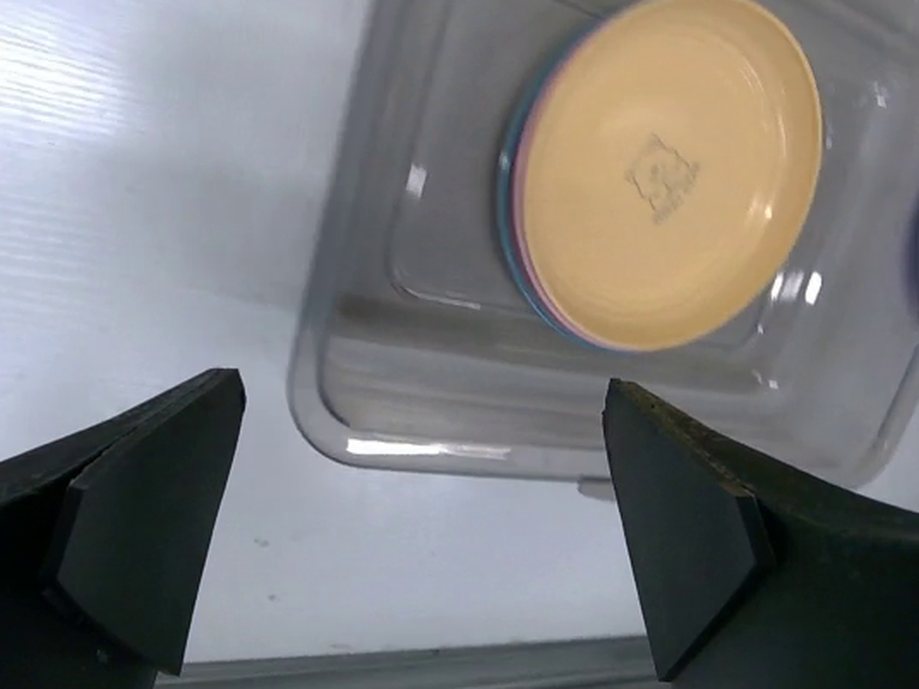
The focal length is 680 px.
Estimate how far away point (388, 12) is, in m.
0.33
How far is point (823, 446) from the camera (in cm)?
56.6
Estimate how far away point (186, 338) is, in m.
0.34
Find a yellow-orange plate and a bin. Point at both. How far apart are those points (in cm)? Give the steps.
Yellow-orange plate: at (669, 187), depth ≈ 39.5 cm
Bin: at (414, 393), depth ≈ 40.2 cm
Difference in the image plane ≈ 19.3 cm
Depth difference = 40.2 − 39.5 = 0.7 cm
Distance = √(difference in the image plane² + depth difference²) = √(19.3² + 0.7²) = 19.3 cm
